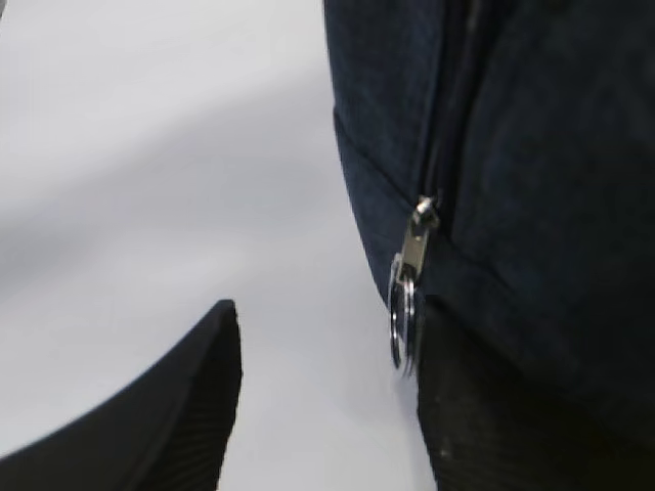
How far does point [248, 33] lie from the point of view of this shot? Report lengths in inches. 14.2
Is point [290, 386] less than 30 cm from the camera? yes
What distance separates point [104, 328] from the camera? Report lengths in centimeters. 21.7
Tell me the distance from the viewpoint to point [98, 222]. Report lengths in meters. 0.261
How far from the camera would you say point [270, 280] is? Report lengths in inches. 8.6
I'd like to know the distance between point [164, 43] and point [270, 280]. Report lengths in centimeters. 24.2
